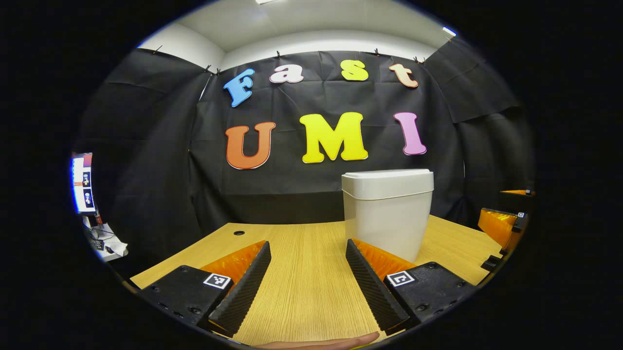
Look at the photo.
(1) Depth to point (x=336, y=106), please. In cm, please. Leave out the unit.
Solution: 76.4
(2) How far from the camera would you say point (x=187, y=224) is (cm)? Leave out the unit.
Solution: 63.7
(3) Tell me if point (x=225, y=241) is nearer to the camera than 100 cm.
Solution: Yep
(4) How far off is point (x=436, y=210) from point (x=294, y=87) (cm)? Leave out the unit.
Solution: 115.3
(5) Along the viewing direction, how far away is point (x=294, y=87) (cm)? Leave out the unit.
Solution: 75.7
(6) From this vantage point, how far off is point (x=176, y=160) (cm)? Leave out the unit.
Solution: 61.0
